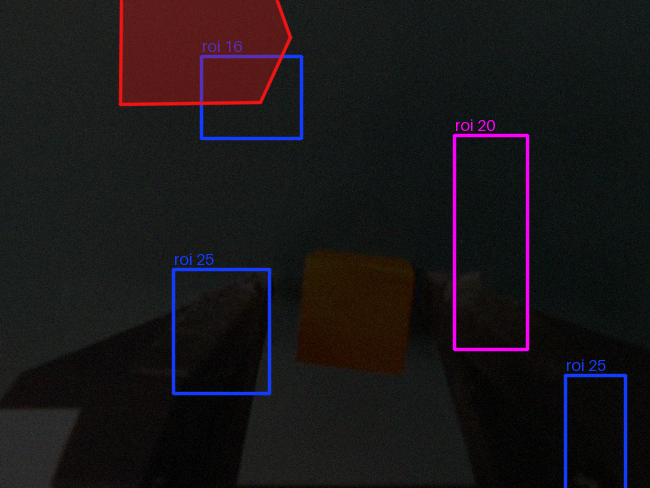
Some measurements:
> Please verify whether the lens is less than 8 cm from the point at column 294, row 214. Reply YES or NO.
NO
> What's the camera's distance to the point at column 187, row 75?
16.1 cm
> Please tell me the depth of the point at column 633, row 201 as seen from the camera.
15.6 cm
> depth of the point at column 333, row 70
15.8 cm
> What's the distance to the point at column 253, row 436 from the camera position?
17.3 cm
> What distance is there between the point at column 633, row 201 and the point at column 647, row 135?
1.6 cm
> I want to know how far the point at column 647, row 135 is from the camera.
15.4 cm
